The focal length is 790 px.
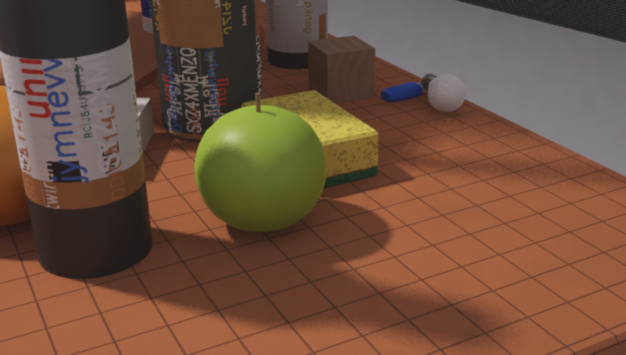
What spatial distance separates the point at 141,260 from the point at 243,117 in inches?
3.63

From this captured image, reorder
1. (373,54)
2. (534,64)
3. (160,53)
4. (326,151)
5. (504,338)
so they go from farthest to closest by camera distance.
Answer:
1. (534,64)
2. (373,54)
3. (160,53)
4. (326,151)
5. (504,338)

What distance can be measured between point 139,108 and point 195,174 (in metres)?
0.138

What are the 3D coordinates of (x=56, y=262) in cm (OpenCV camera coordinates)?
(-13.0, 4.3, 39.8)

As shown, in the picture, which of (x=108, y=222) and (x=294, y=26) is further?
(x=294, y=26)

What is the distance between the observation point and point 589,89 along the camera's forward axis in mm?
2999

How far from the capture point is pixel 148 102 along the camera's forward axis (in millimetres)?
556

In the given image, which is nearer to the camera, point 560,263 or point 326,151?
point 560,263

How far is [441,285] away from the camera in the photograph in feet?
1.282

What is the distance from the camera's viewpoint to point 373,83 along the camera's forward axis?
629 millimetres

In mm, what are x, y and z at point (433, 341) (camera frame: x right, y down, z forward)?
(54, 73, 351)

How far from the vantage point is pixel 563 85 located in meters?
3.048

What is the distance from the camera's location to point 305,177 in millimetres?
412

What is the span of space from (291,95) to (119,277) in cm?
20.2

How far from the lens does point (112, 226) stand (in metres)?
0.393

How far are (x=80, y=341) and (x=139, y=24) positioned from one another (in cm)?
52.1

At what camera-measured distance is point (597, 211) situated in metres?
0.458
